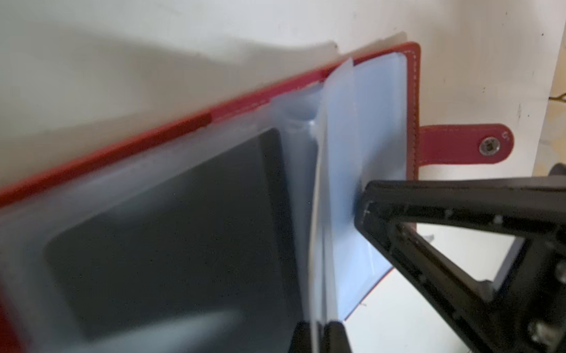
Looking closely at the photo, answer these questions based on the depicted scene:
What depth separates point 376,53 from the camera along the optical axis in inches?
4.81

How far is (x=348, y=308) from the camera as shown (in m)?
0.157

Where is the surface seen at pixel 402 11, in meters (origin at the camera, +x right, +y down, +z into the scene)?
(0.048, -0.062, 0.128)

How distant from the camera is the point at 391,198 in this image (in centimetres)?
12.6

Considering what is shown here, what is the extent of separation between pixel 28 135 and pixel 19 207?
11mm

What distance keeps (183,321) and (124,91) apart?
5.4 centimetres

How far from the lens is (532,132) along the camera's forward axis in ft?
1.437

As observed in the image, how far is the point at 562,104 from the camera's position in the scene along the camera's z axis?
0.525 meters

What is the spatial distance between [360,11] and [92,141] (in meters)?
0.087

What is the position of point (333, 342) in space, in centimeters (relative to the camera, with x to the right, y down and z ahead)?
(1.3, 3.7, 8.6)

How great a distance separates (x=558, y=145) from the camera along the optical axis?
0.533 meters

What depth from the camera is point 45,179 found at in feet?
0.214

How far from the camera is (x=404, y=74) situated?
0.135m

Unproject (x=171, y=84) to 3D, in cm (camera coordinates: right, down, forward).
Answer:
(-2.3, -1.9, 7.4)

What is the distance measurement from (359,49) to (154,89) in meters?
0.072

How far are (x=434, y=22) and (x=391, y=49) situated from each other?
44 millimetres

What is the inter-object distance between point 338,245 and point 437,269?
0.125 feet

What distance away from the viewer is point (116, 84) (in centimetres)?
6.8
